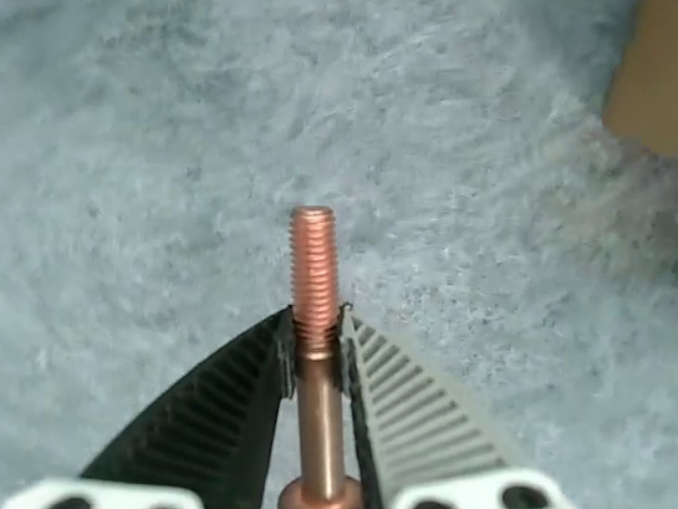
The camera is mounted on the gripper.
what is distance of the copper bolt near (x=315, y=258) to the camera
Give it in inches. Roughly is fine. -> 5
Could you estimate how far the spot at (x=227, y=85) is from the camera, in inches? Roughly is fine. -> 6
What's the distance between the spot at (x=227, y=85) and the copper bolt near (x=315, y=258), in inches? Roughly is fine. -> 3
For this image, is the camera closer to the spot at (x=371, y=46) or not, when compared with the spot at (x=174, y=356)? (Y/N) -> Y.
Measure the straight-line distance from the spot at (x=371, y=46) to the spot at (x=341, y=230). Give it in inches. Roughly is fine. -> 2
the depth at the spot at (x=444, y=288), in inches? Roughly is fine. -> 7
